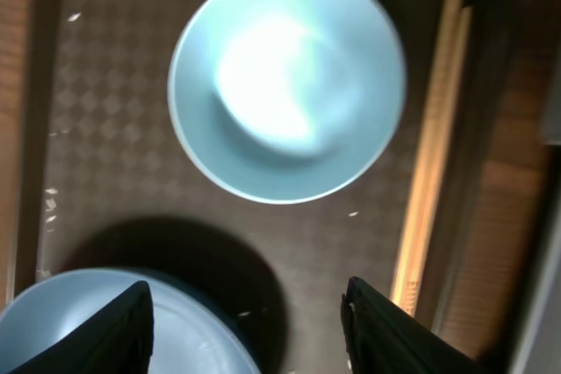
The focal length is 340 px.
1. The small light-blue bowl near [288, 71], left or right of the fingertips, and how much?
About 0.03 m right, I think.
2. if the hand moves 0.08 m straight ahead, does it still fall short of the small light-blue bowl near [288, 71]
yes
